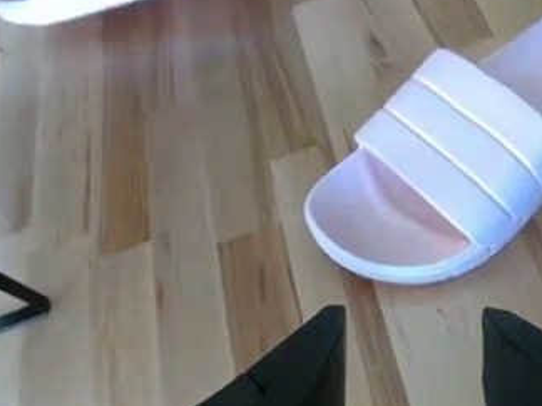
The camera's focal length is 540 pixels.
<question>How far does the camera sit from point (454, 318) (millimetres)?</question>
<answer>278 millimetres.</answer>
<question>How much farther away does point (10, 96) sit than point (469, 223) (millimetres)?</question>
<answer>My estimate is 255 millimetres.</answer>
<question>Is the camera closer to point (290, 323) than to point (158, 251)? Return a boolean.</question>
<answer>True</answer>
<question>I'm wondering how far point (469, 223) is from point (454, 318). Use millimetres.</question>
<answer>About 56 millimetres.</answer>
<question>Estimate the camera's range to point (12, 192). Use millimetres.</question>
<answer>Looks like 449 millimetres.</answer>
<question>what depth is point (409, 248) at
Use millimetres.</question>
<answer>About 292 millimetres.</answer>
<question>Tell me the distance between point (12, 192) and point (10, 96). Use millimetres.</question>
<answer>About 110 millimetres.</answer>
